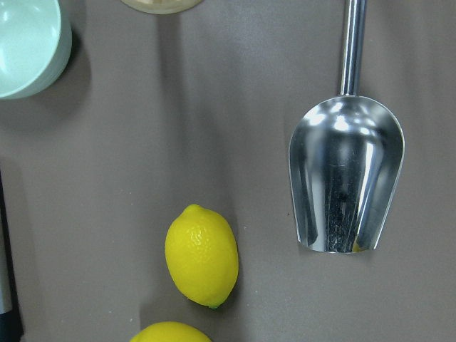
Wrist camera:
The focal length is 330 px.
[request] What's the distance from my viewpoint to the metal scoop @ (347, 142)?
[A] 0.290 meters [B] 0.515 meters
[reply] A
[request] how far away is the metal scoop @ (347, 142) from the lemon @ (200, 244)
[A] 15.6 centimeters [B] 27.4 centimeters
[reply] A
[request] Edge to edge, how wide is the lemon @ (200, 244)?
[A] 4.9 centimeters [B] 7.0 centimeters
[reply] B
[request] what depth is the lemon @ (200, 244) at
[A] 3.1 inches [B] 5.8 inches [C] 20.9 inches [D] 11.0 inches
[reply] D
